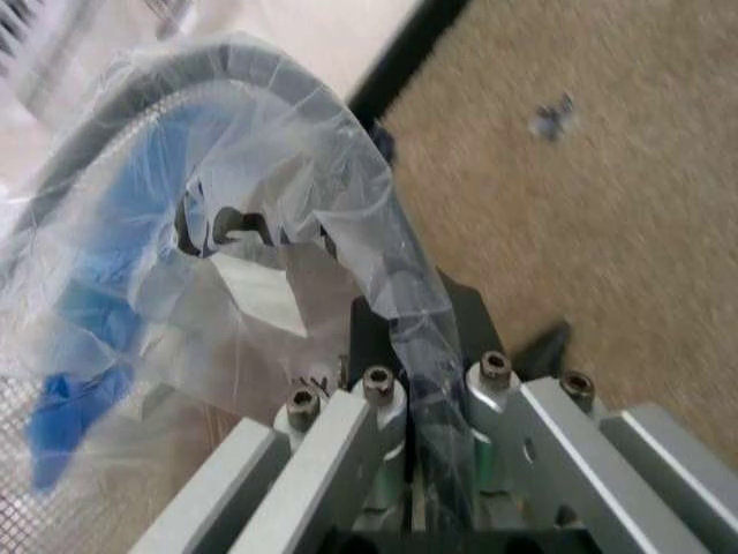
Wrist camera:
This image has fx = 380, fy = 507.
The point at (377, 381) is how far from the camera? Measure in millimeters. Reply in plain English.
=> Its depth is about 93 millimetres.
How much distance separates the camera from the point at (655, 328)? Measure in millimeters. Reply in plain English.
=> Roughly 281 millimetres from the viewpoint.
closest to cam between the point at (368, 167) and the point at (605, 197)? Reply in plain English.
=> The point at (368, 167) is nearer the lens.
